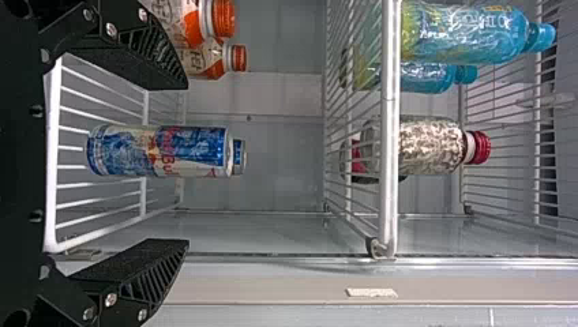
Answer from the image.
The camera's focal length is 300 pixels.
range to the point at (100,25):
0.112 m
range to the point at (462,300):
0.203 m
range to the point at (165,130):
0.292 m
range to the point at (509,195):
0.582 m
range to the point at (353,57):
0.409 m
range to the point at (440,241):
0.361 m
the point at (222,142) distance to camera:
0.290 m
